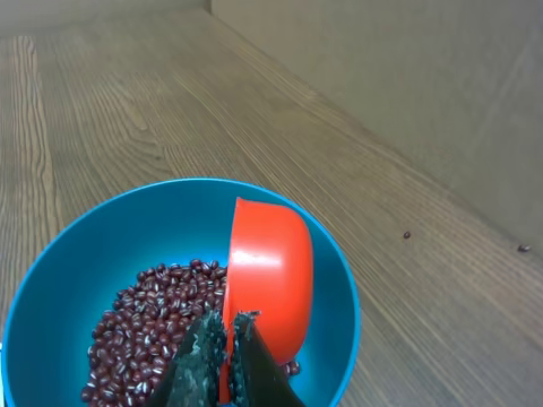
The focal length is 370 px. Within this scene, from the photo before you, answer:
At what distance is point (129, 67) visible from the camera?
1.997 feet

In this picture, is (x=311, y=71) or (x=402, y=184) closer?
(x=402, y=184)

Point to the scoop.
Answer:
(269, 271)

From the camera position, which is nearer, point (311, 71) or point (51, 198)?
point (51, 198)

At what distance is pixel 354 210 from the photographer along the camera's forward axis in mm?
374

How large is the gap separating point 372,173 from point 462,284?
0.150 metres

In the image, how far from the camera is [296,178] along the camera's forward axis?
40.7 centimetres

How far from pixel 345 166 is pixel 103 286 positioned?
0.293 meters

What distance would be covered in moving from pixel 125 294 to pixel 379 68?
14.53 inches

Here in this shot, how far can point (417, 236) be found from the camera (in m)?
0.353

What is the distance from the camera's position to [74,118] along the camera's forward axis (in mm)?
481

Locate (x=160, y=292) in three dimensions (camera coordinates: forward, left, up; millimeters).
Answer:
(234, 73, -58)

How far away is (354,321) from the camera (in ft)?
0.550

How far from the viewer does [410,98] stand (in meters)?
0.412

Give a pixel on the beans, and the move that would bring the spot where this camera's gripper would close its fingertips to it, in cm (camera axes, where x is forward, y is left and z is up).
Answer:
(146, 322), offset (11.9, 6.5, -3.7)

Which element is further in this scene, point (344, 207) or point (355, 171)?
point (355, 171)

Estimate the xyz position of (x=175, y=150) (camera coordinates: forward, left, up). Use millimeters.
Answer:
(435, 116, 64)

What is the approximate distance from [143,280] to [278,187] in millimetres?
192

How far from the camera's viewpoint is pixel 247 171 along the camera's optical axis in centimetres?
41.2
